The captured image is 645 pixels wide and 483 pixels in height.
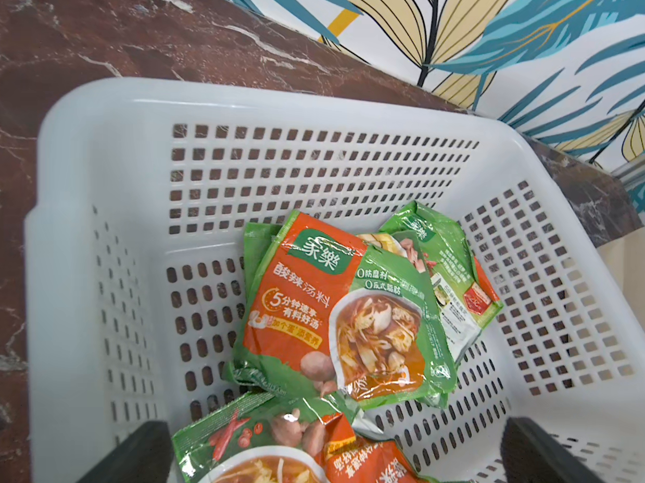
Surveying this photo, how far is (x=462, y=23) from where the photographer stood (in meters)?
0.444

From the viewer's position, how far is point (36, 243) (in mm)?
118

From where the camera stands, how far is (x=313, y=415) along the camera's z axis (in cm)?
20.3

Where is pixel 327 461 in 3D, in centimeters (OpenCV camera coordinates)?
(0.3, 11.5, 19.7)

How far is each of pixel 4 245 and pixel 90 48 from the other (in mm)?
165

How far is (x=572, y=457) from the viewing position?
0.251 feet

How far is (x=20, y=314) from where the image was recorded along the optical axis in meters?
0.194

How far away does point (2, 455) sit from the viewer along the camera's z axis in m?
0.169

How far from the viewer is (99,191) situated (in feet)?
0.488

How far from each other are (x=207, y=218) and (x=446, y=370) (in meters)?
0.201

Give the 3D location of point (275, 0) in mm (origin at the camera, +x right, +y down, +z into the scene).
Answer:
(-55, -268, 412)

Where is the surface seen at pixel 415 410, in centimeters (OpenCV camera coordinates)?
(7.0, 11.9, 26.1)

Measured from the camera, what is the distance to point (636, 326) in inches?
9.83

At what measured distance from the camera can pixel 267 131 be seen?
7.89 inches

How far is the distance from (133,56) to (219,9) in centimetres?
12.3

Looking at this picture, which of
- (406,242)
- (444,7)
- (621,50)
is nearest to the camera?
(406,242)

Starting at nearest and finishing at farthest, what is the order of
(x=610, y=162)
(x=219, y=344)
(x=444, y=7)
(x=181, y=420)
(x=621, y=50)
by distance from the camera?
(x=181, y=420) → (x=219, y=344) → (x=444, y=7) → (x=621, y=50) → (x=610, y=162)

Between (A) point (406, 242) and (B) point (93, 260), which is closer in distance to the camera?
(B) point (93, 260)

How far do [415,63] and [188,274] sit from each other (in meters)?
0.424

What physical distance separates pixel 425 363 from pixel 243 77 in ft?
0.957

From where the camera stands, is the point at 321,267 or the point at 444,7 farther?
the point at 444,7

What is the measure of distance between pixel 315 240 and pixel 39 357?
17.1 centimetres
